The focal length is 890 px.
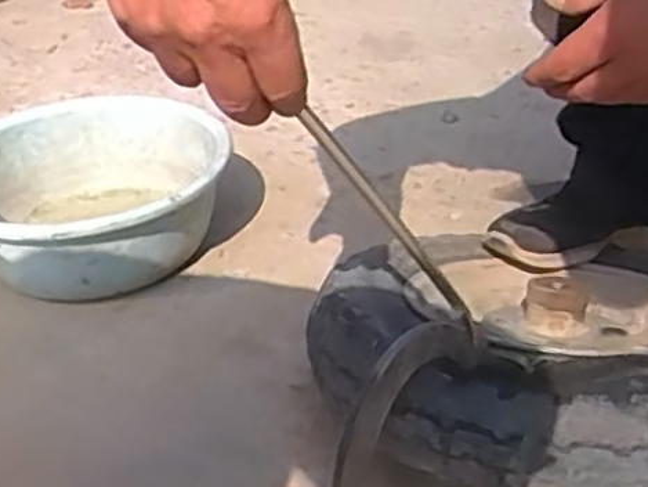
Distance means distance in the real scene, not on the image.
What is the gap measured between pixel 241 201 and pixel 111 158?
0.637 feet

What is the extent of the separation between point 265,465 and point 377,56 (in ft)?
3.251

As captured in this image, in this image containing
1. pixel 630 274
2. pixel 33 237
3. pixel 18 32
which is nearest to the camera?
pixel 630 274

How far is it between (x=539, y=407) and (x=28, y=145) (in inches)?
34.11

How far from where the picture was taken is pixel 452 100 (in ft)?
4.553

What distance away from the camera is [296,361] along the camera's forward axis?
3.046ft

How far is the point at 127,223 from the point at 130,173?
300 mm

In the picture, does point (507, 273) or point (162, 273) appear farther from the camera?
point (162, 273)

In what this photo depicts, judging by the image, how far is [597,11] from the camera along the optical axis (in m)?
0.506

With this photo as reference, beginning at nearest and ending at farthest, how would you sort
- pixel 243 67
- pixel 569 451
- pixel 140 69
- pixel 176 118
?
pixel 243 67 → pixel 569 451 → pixel 176 118 → pixel 140 69

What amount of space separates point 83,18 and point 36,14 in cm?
12.6

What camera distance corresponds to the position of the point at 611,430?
57.6 centimetres

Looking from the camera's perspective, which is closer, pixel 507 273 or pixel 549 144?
pixel 507 273

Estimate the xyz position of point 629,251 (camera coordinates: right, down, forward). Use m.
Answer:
(0.309, 0.008, 0.911)

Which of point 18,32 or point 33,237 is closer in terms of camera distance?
point 33,237

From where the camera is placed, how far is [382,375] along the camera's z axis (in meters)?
0.558

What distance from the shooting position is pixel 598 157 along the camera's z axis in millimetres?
880

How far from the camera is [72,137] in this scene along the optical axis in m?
1.222

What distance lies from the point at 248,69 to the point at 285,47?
21mm

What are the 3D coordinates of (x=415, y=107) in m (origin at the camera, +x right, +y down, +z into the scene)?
(0.144, -0.215, 1.409)

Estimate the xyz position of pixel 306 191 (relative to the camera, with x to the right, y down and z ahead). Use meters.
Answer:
(-0.025, -0.072, 1.231)

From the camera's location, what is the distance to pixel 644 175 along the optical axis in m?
0.868

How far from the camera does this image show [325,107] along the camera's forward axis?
143.9 cm
